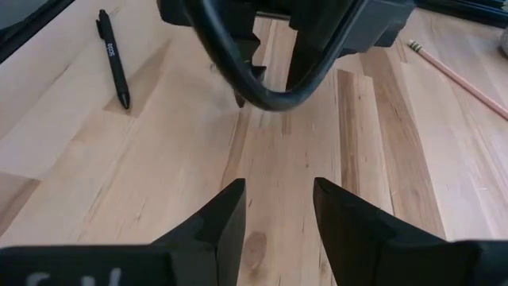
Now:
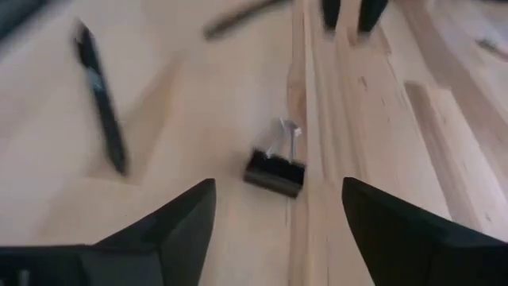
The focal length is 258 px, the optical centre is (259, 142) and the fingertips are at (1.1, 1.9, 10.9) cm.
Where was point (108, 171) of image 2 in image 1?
[118, 107]
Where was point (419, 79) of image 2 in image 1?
[350, 70]
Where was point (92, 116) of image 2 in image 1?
[107, 73]
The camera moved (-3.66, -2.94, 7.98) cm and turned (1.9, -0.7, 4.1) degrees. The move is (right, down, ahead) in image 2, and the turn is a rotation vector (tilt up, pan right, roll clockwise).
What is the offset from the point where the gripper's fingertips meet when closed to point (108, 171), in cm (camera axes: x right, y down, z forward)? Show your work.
Same point in image 1: (118, 107)
Lens distortion: small
With the camera's turn undone = (118, 107) rotated by (-1.9, 0.7, -4.1) degrees = (121, 126)
Parallax in y = 126 - 171 = -45 px
Pixels from centre = 126 - 142 = -16 px
Depth = (focal length · move down - pixels from centre · move ahead) / parallax = (258 · (-2.94) - (-16) · 7.98) / (-45) = (-758.52 - (-127.68)) / (-45) = -630.84 / (-45) = 14.0 cm
Right of the camera = (x - centre x) · depth / focal length = (108 - 259) · 14.0 / 258 = -8.2 cm
Down from the camera = (y - centre y) · depth / focal length = (171 - 142) · 14.0 / 258 = 1.6 cm
Offset = (right, down, depth) - fingertips = (-8.2, 1.6, 14.0) - (1.1, 1.9, 10.9) = (-9.3, -0.3, 3.1) cm
Would closing now pinch that exact spot? no
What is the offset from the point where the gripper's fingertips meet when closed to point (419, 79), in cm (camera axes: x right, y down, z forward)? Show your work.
Same point in image 1: (350, 70)
Lens distortion: small
With the camera's turn undone = (350, 70) rotated by (-1.9, 0.7, -4.1) degrees = (348, 72)
Parallax in x = 348 - 419 = -71 px
Pixels from centre = 348 - 259 = 89 px
Depth = (focal length · move right - pixels from centre · move ahead) / parallax = (258 · (-3.66) - 89 · 7.98) / (-71) = (-944.28 - 710.22) / (-71) = -1654.5 / (-71) = 23.3 cm
Right of the camera ≈ 14.7 cm
Down from the camera ≈ -5.7 cm
Offset = (right, down, depth) - fingertips = (14.7, -5.7, 23.3) - (1.1, 1.9, 10.9) = (13.6, -7.6, 12.4) cm
Would closing now pinch that exact spot? no
